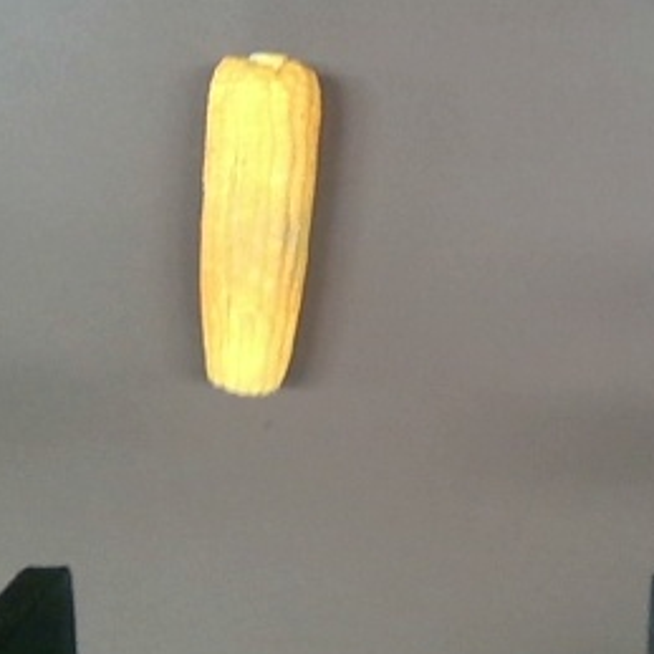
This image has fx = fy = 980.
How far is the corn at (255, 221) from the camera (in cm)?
44.5
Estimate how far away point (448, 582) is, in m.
0.507
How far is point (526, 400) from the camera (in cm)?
49.3
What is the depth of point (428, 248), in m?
0.479
